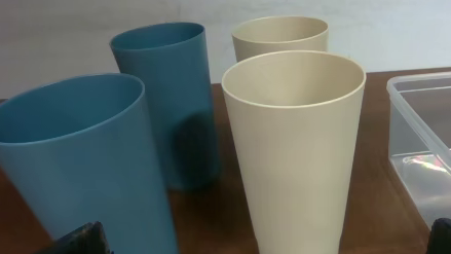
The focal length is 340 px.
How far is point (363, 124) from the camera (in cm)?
46.8
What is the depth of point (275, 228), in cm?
23.6
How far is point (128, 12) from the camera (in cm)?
56.3
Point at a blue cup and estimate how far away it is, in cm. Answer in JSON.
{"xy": [160, 50], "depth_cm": 28.2}
